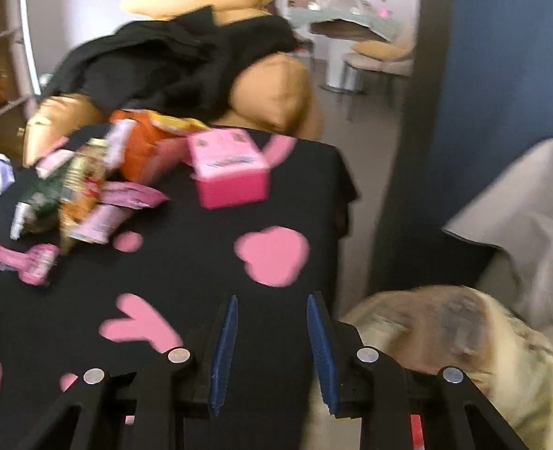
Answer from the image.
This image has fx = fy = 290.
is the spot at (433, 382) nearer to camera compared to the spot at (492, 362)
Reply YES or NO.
YES
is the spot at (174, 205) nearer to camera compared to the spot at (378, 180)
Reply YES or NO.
YES
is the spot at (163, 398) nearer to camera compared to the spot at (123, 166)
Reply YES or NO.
YES
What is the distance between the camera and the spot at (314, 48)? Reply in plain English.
123.2 in.
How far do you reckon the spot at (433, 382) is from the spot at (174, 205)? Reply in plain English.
It comes to 12.4 in.
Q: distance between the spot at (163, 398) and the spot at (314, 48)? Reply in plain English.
Looks like 152.0 in.
